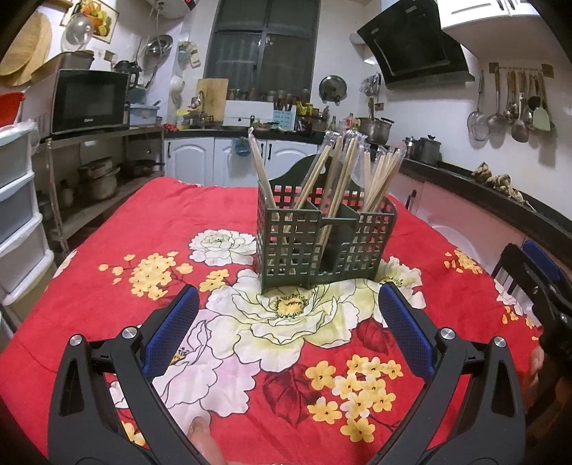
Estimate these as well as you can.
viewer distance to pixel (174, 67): 1443 mm.
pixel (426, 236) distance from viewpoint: 447 mm.
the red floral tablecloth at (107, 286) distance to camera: 207 mm.
